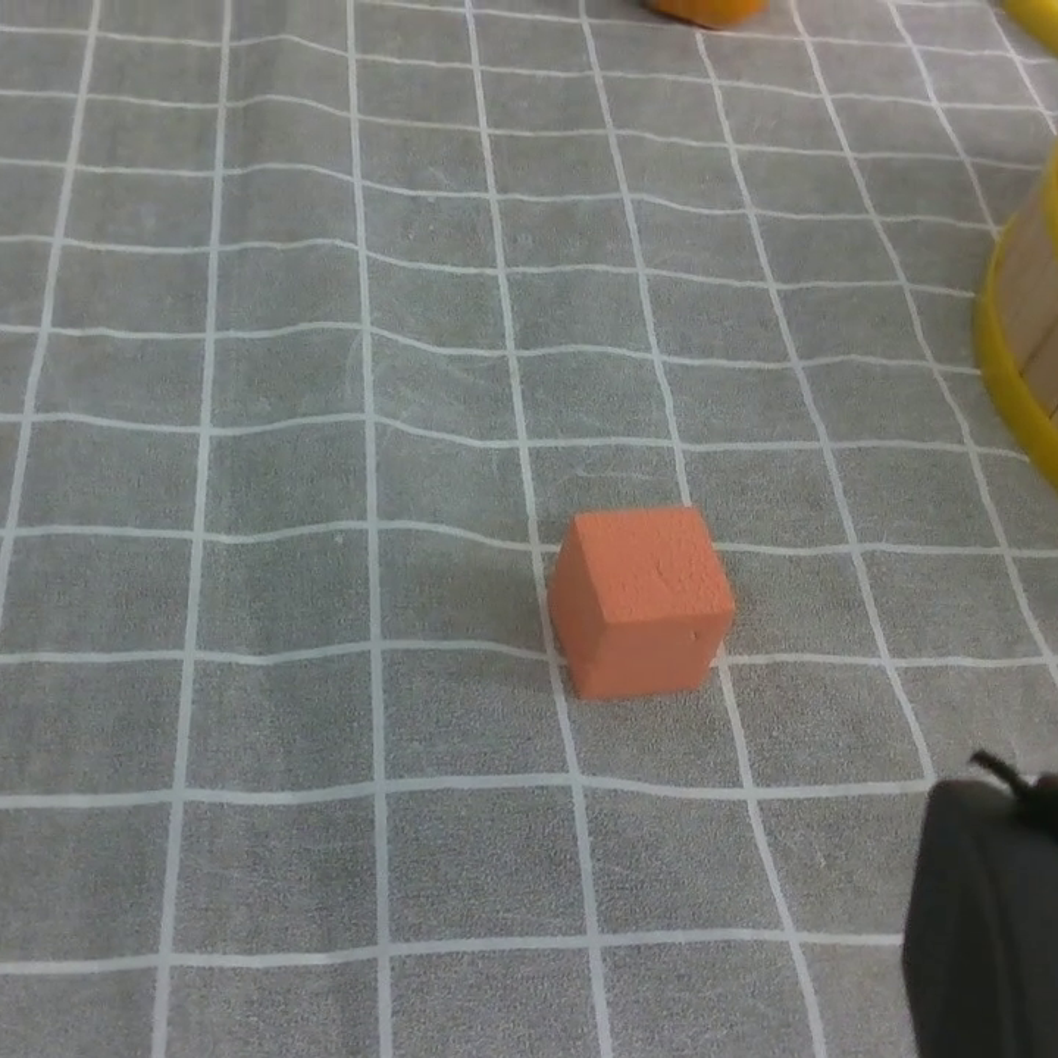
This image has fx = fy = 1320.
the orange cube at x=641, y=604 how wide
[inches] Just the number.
1.9

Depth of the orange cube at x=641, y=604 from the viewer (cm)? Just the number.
32.5

